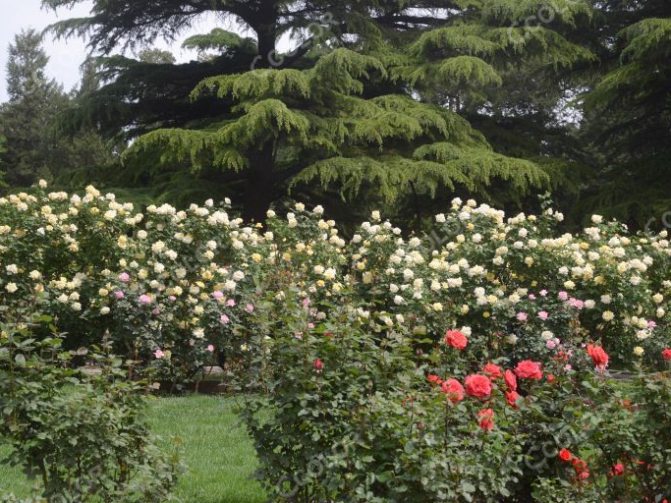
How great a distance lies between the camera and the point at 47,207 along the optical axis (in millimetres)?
7549

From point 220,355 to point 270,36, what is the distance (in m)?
7.66

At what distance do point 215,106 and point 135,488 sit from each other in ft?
40.7

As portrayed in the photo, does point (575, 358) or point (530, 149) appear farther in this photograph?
point (530, 149)

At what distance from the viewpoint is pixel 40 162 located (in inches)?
1217

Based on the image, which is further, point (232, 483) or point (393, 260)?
point (393, 260)

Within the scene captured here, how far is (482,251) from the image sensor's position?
23.1 ft

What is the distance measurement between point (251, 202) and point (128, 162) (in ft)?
7.54

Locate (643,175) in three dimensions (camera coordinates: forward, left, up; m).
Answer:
(13.41, -5.41, 1.34)

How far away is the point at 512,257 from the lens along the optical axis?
7024 mm

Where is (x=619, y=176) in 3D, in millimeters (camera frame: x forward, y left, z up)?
(13636, -5076, 1344)

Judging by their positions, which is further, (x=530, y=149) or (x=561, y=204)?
(x=561, y=204)

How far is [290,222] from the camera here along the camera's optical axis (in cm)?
819

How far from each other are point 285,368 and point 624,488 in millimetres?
1431

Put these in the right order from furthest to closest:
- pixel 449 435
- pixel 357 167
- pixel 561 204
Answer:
1. pixel 561 204
2. pixel 357 167
3. pixel 449 435

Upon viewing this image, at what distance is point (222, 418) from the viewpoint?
6.17m

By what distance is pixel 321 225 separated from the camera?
830 centimetres

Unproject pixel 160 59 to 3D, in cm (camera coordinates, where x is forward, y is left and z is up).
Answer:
(3671, 842, 925)

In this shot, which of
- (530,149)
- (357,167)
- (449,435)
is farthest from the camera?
(530,149)

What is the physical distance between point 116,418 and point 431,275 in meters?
4.53

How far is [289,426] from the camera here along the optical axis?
3.11 metres

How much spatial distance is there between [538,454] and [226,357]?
4.79 meters

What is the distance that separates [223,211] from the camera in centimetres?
785
